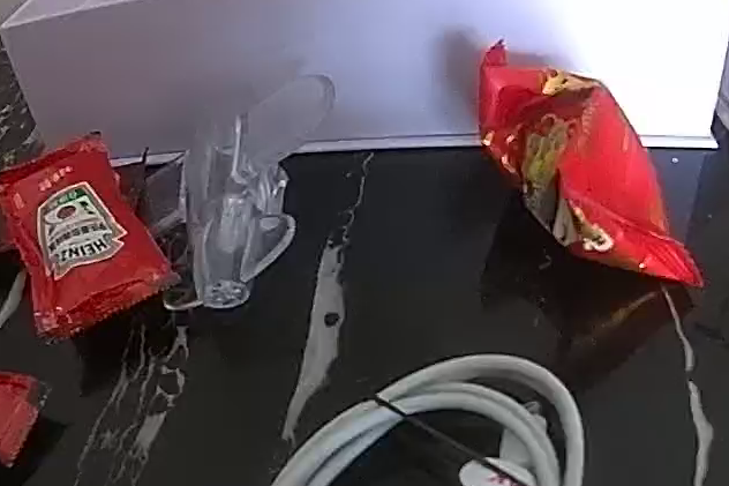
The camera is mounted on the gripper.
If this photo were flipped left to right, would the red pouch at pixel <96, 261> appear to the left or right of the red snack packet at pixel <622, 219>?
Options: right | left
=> right
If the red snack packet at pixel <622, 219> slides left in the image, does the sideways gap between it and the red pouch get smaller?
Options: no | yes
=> yes
